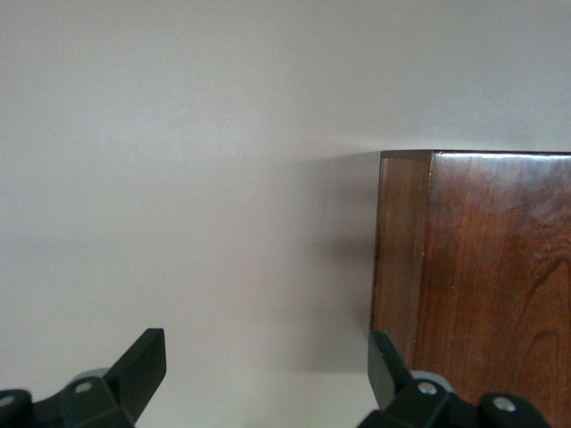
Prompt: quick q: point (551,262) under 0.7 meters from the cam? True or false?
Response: true

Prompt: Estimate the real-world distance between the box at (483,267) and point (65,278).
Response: 66.9 centimeters

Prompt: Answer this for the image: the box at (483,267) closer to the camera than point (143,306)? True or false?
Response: true

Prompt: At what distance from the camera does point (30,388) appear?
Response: 66.1 centimeters

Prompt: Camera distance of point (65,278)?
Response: 62.3 centimeters

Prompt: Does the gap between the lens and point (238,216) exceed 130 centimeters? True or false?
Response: false

